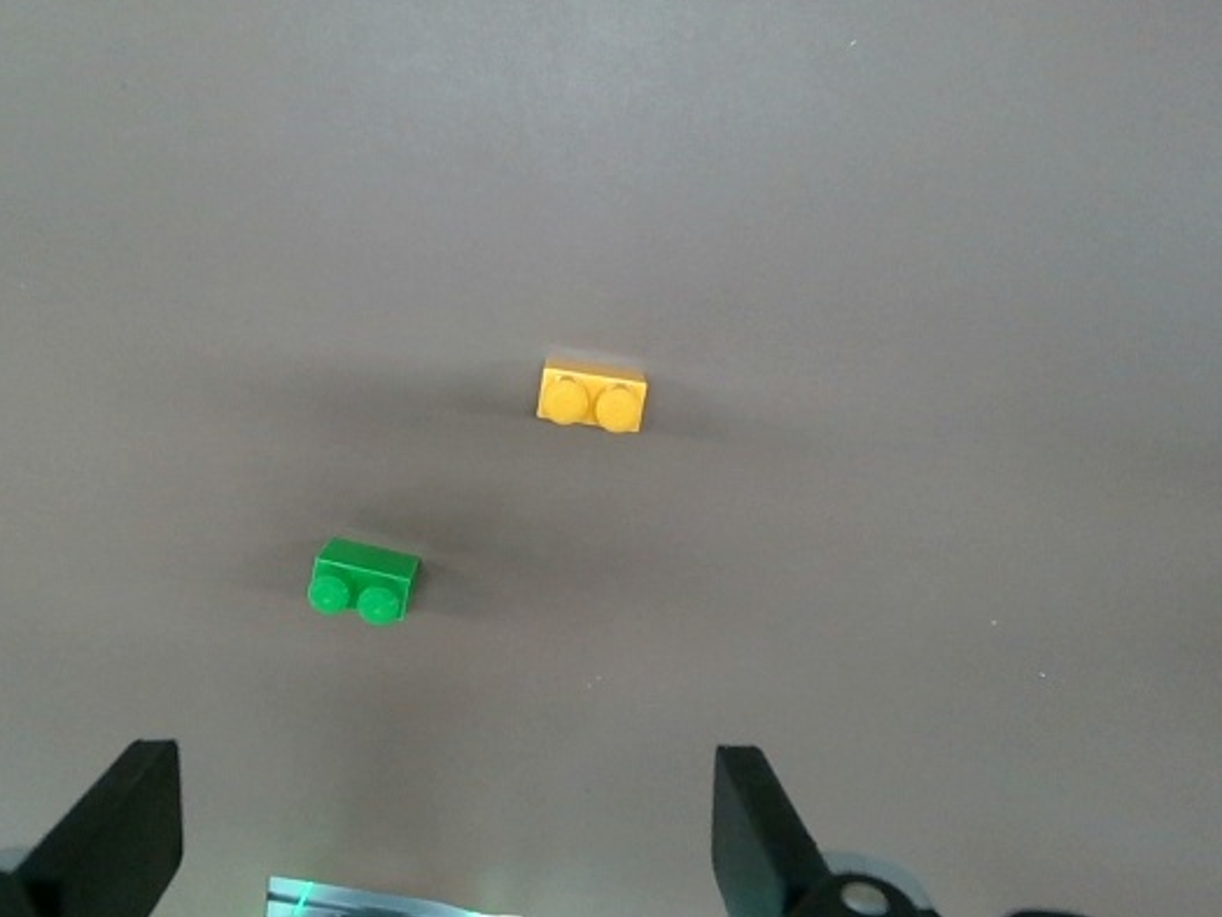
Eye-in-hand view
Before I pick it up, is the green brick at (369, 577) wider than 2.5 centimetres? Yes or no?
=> yes
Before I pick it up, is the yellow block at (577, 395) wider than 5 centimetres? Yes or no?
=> no
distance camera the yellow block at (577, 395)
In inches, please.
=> 21.3 inches
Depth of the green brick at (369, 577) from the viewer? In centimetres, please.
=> 58.6 centimetres
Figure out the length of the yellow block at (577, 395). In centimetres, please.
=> 6.0 centimetres
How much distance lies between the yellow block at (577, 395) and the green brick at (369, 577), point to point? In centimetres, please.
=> 18.0 centimetres
